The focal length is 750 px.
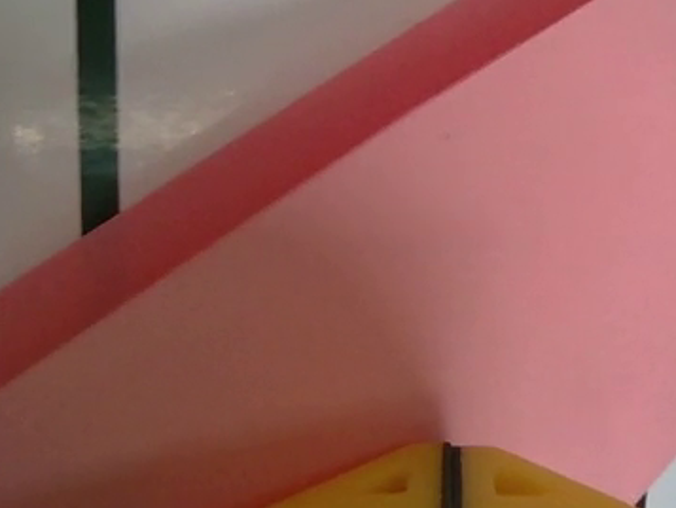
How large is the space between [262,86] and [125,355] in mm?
35

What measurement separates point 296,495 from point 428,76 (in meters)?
0.056

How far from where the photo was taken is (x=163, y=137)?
0.281ft

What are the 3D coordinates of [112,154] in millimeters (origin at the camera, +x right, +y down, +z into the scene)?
(-24, -11, 83)

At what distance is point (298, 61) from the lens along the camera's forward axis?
3.60 inches

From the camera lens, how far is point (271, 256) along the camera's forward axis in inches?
3.12

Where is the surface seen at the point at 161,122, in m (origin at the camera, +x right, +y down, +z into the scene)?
(-0.019, -0.015, 0.085)

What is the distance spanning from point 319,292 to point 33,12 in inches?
1.57

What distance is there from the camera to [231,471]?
0.081m

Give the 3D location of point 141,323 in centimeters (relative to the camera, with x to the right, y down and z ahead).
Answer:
(-1.8, 0.6, 7.4)

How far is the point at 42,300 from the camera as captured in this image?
0.081 meters

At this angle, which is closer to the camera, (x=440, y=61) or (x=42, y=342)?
(x=42, y=342)

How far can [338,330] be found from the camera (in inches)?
3.32

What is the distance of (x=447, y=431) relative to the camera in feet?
0.317

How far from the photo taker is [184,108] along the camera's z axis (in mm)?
86

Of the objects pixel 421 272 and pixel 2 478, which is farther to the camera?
pixel 421 272

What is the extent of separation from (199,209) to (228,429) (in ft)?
0.082

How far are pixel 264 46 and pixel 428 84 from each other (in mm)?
24

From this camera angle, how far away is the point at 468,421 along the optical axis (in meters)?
0.099

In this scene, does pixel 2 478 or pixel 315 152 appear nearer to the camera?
pixel 2 478
